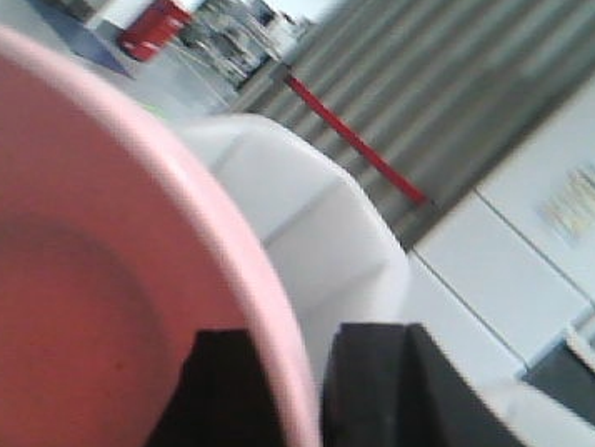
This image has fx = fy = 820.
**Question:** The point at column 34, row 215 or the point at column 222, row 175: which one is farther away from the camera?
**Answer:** point at column 222, row 175

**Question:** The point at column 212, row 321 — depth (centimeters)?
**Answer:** 13.0

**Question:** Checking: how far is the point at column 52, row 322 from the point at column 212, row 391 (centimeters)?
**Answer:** 5.8

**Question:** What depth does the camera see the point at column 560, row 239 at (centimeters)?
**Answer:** 292.7

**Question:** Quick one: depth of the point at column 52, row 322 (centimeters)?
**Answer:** 13.9

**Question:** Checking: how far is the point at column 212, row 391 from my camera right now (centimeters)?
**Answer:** 9.1

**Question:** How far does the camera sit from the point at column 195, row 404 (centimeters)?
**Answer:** 8.8

